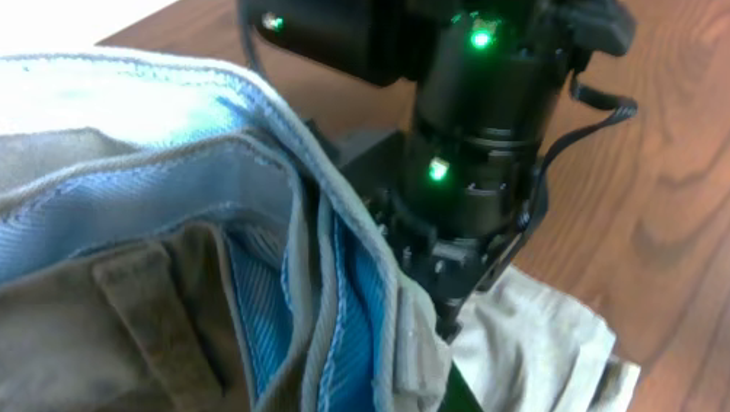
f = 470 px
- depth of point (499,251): 8.3 in
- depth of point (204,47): 19.2 in
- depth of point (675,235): 13.7 in
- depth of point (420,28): 6.8 in
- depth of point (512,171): 7.3 in
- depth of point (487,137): 6.8 in
